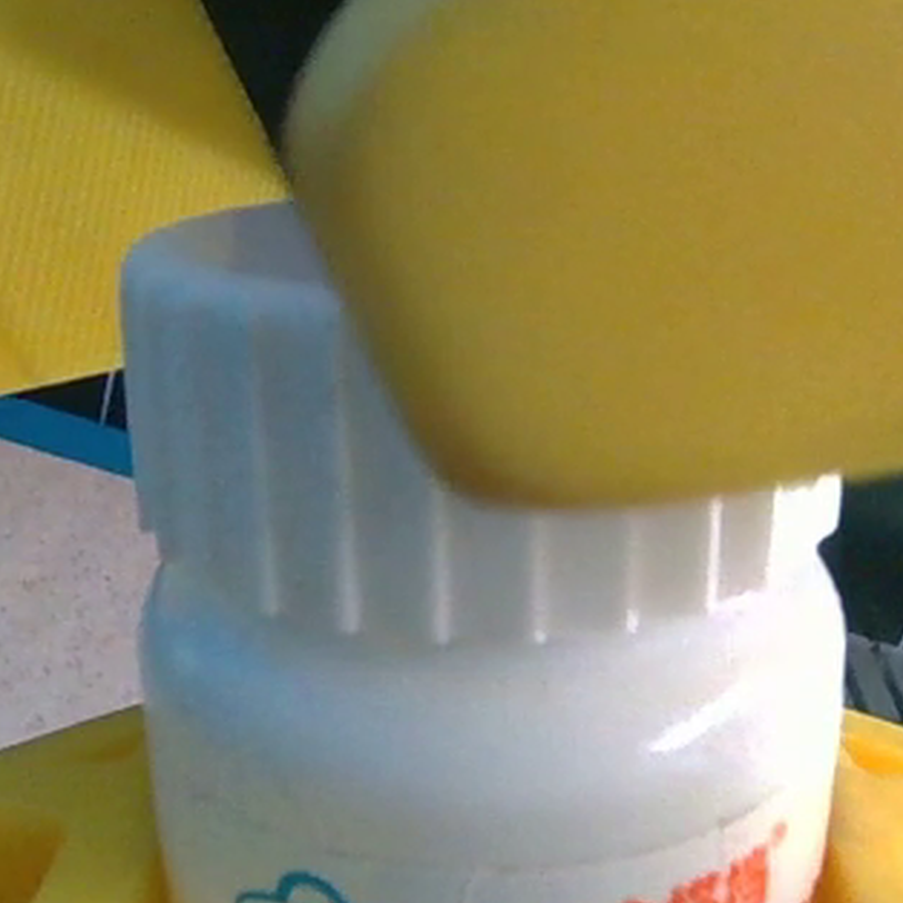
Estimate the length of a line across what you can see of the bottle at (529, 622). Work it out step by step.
True span ≈ 4.0 cm
Opposite edges: (145, 622), (841, 622)
Apparent span = 841 − 145 = 696 px
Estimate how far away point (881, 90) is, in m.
0.033
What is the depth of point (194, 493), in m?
0.055
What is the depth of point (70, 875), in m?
0.064
